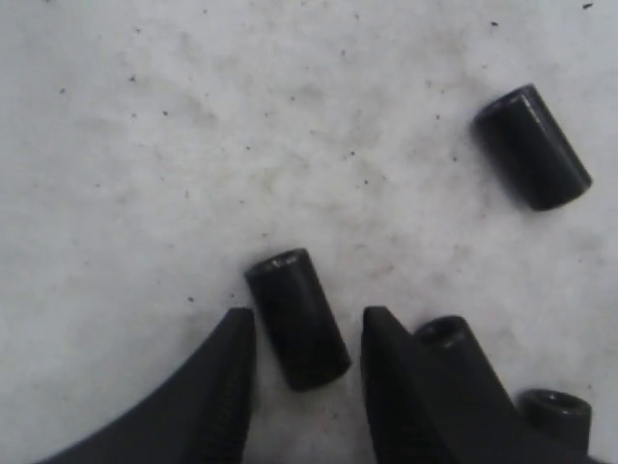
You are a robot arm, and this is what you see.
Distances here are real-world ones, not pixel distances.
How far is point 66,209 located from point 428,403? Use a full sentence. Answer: Point 428,403 lies at a distance from point 66,209 of about 3.8in.
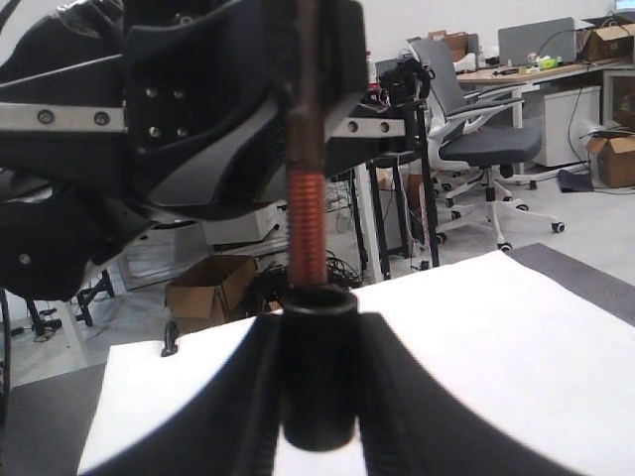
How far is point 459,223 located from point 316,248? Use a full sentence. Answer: Point 316,248 lies at a distance from point 459,223 of about 104.9in.
